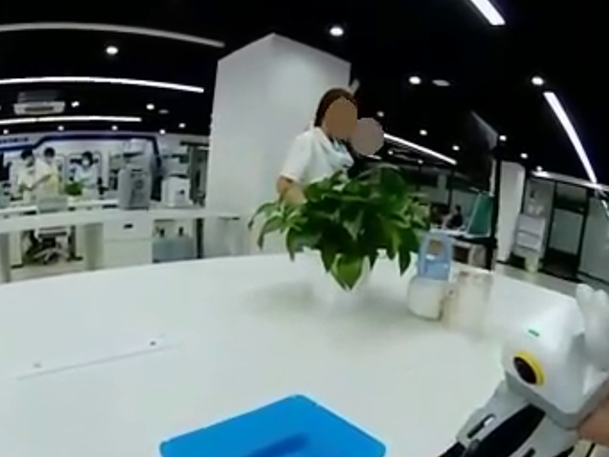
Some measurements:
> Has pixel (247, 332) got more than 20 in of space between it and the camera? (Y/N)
Y
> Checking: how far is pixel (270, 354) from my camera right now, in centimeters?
56.8
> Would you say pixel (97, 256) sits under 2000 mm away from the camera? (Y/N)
N
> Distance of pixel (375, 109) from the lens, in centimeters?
494.1
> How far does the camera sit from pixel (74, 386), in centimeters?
39.6
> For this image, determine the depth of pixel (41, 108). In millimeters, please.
4158
